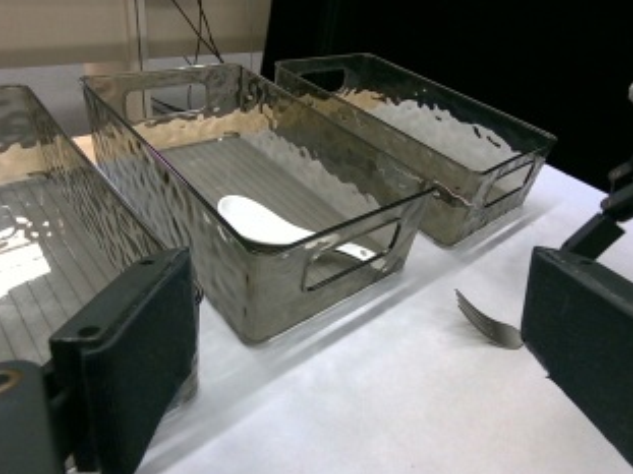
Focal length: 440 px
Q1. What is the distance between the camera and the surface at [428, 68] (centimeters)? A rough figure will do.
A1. Roughly 99 cm.

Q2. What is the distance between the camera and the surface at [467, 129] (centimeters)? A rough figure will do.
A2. Roughly 49 cm.

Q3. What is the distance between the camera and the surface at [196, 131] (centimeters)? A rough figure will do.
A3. Roughly 46 cm.

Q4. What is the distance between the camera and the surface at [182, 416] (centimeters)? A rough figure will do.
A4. Roughly 23 cm.

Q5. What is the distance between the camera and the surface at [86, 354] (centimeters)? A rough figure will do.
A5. Roughly 6 cm.

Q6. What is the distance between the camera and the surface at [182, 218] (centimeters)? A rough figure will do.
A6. Roughly 28 cm.

